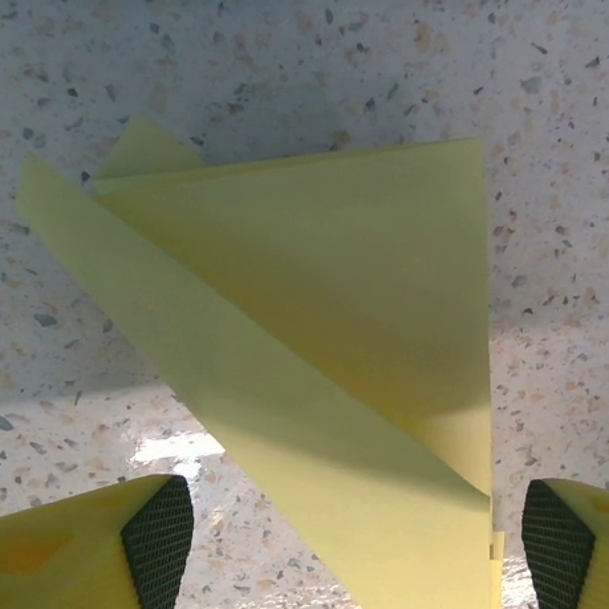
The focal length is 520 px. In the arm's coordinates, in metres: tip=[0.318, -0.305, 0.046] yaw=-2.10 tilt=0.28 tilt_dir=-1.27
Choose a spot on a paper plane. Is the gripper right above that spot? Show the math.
Paper plane: pixel (324, 338)
Where the gripper would land: (331, 415)
Error right in the picture ≈ -0.002 m
Error up in the picture ≈ 0.022 m
Picture right, in the arm's axes = (cos(yaw), sin(yaw)) = (cos(-2.10), sin(-2.10)) = (-0.505, -0.863)
Picture up, in the arm's axes = (-sin(yaw), cos(yaw)) = (0.863, -0.505)
Move = error right × picture right + error up × picture up = -0.002 × (-0.505, -0.863) + 0.022 × (0.863, -0.505) = (0.020, -0.009) m
Target = tip + move = (0.318, -0.305) + (0.020, -0.009) = (0.338, -0.314) m
Length of the move = √(0.020² + (-0.009)²) = 0.022 m
Lined up (within 0.02 m)? 0.022 ≥ 0.02, so no
